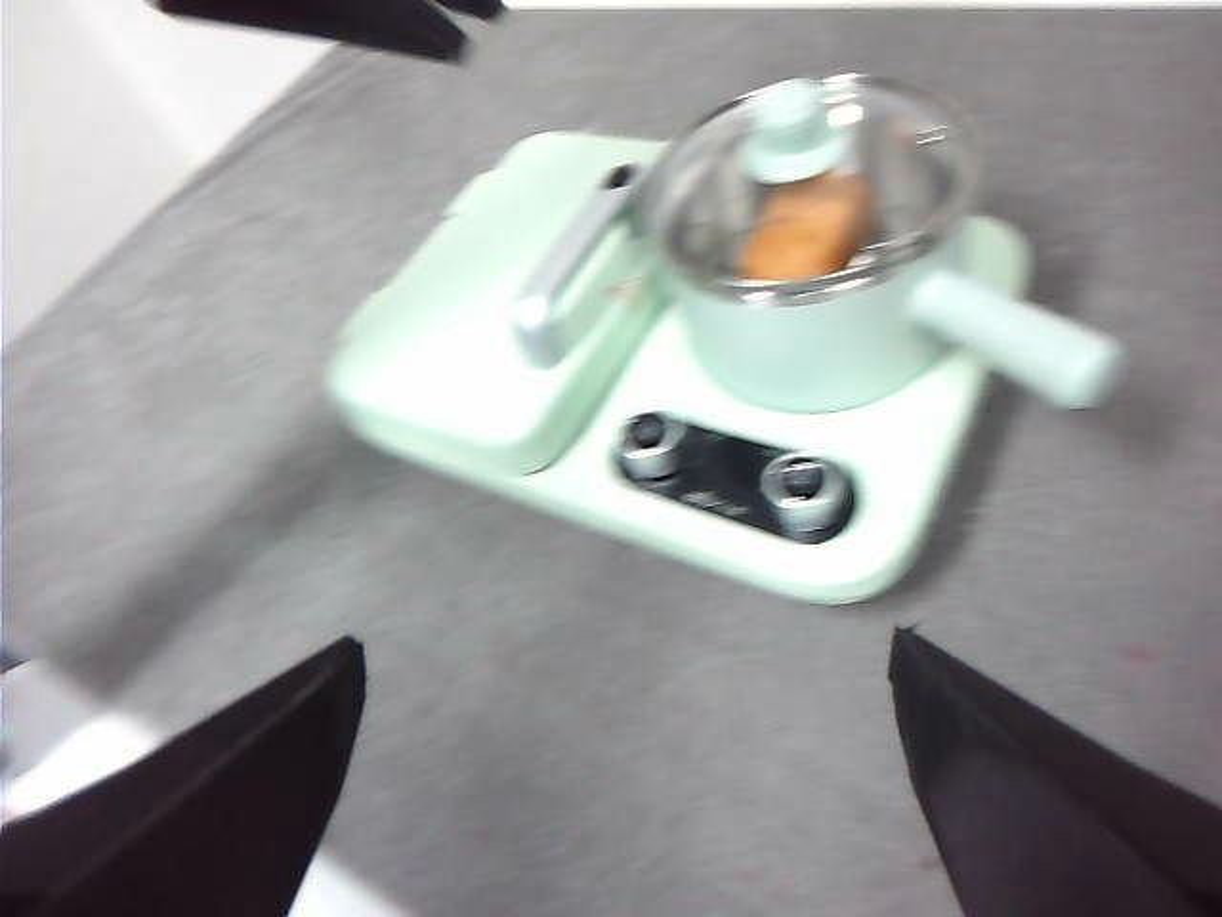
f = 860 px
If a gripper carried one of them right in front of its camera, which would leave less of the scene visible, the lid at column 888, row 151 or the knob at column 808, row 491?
the lid

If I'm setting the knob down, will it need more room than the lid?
no

